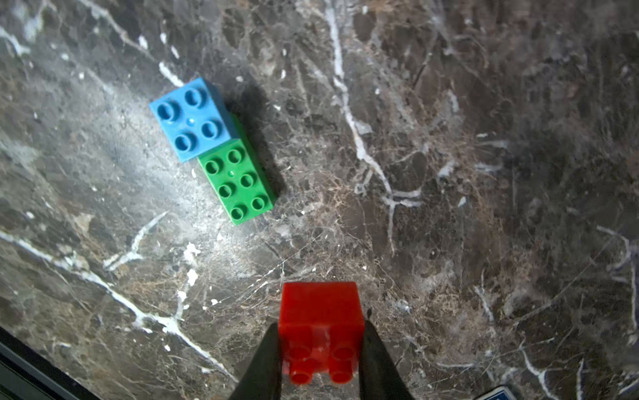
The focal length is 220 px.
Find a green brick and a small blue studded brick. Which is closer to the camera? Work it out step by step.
Green brick: at (231, 167), depth ≈ 15.0 cm
Small blue studded brick: at (191, 114), depth ≈ 12.2 cm
Compare the depths: 12.2 < 15.0
Closer: small blue studded brick
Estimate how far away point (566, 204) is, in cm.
19.6
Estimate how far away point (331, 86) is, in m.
0.157
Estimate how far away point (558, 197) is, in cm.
19.4
